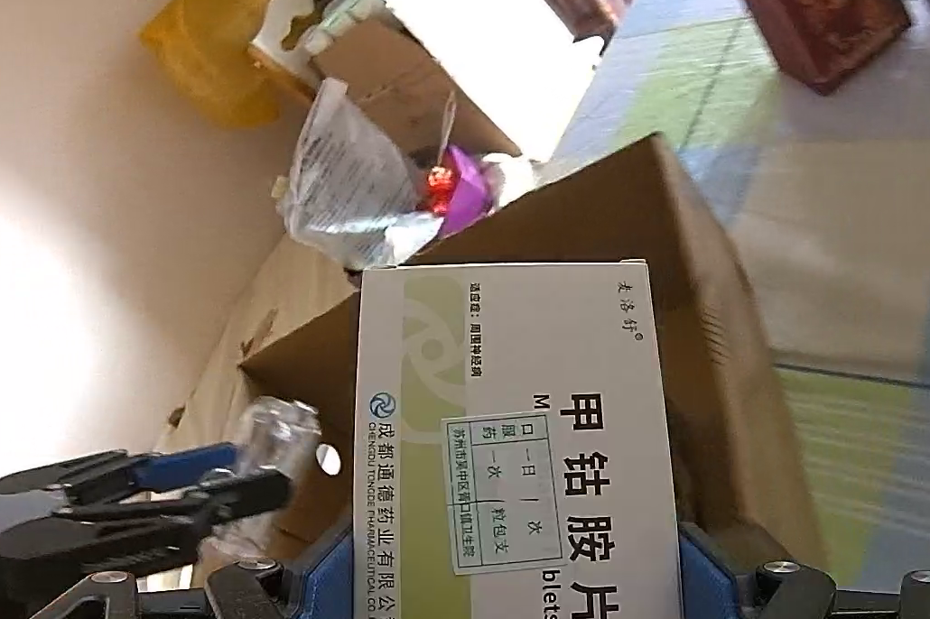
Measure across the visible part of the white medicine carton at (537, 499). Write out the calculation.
Actual size ≈ 6.2 cm
Opposite edges: (353, 503), (674, 497)
Apparent size = sqrt((674 - 353)^2 + (503 - 497)^2) = 321 px
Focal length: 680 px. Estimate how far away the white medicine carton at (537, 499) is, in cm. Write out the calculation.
Depth = focal length * actual size / apparent size = 680 * 6.2 / 321 = 13.1 cm
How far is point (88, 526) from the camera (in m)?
0.221
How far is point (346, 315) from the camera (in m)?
0.420
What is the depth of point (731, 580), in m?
0.100
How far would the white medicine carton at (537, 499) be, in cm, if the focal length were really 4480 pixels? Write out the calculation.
Depth = focal length * actual size / apparent size = 4480 * 6.2 / 321 = 86.5 cm
